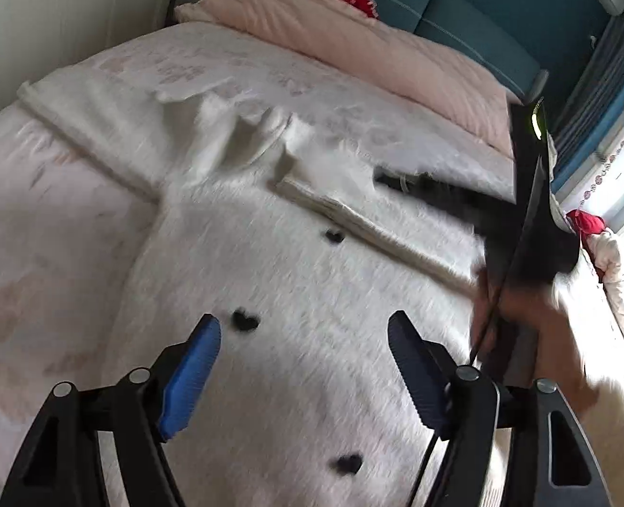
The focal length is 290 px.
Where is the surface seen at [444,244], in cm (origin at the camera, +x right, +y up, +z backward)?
(18.3, 1.1, -37.9)

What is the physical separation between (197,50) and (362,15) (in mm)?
787

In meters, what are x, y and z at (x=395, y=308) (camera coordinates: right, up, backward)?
(0.082, -0.054, -0.277)

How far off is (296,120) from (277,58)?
375 millimetres

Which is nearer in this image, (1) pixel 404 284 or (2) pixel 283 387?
(2) pixel 283 387

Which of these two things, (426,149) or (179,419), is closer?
(179,419)

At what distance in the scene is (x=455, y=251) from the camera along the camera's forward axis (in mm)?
384

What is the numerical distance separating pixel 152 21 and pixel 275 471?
183.9cm

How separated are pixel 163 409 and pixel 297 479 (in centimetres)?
15.1

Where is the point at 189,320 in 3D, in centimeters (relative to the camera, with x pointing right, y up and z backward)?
(-8.7, -4.9, -19.2)

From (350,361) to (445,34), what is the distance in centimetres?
183.7

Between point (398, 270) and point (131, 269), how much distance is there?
0.259 metres

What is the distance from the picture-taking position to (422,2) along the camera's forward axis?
111.4 cm

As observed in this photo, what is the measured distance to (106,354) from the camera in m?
0.155

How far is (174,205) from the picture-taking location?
0.241 meters

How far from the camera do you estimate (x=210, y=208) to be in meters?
0.257

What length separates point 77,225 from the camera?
0.631 feet

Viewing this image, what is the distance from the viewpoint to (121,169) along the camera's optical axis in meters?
0.245

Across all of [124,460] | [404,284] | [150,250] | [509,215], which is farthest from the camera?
[404,284]

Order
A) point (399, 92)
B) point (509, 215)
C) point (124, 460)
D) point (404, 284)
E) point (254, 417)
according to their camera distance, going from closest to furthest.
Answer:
point (124, 460) < point (509, 215) < point (254, 417) < point (404, 284) < point (399, 92)

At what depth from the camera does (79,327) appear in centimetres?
15.4

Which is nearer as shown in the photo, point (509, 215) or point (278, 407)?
point (509, 215)

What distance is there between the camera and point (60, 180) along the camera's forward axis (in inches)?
8.01
